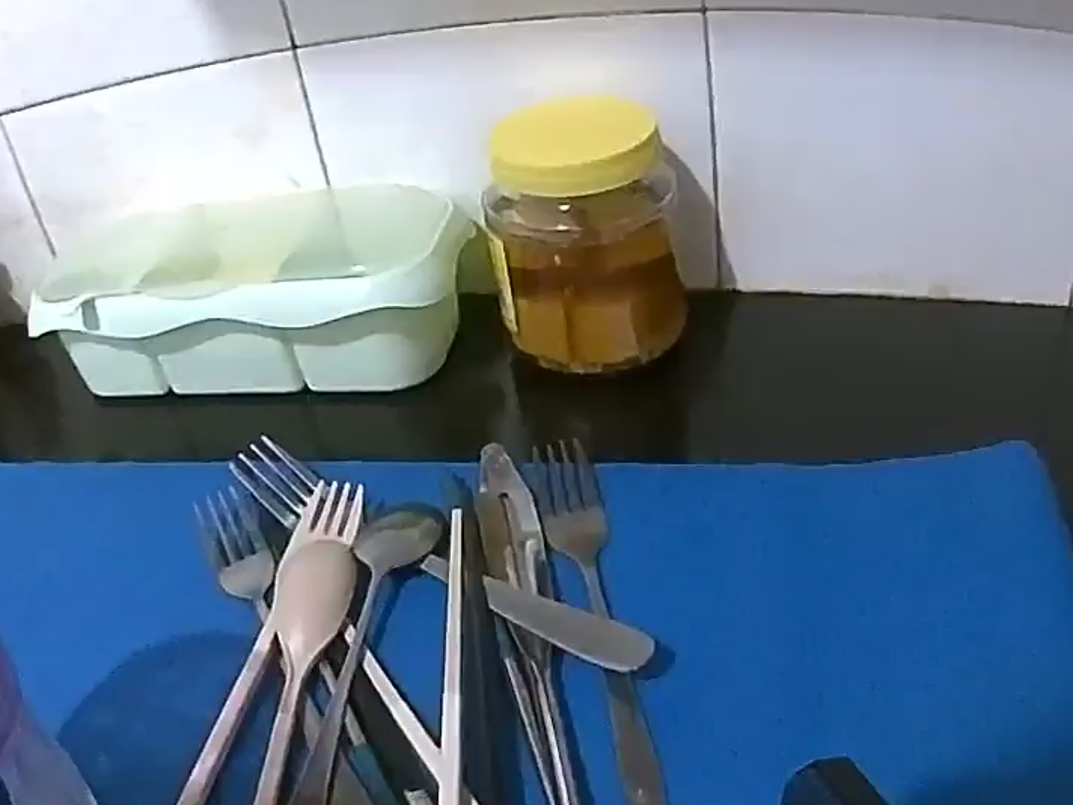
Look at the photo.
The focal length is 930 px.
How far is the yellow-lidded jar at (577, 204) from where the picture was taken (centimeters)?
In camera coordinates, the yellow-lidded jar at (577, 204) has a depth of 36.7 centimeters.
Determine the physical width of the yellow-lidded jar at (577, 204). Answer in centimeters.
The estimated width of the yellow-lidded jar at (577, 204) is 7.7 centimeters.
